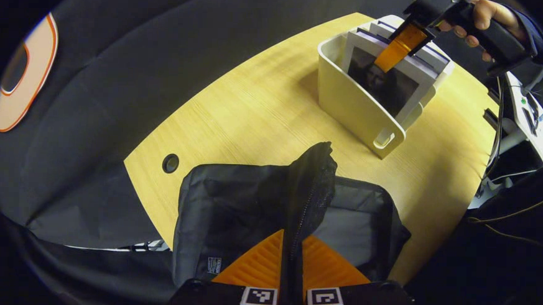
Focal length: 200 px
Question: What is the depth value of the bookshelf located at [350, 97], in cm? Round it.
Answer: 35 cm

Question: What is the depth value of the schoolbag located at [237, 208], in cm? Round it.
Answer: 38 cm

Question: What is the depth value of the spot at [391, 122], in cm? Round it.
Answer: 31 cm

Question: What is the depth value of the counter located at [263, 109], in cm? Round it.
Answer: 52 cm

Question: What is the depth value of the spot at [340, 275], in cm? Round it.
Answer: 8 cm

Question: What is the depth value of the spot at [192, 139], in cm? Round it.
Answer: 52 cm

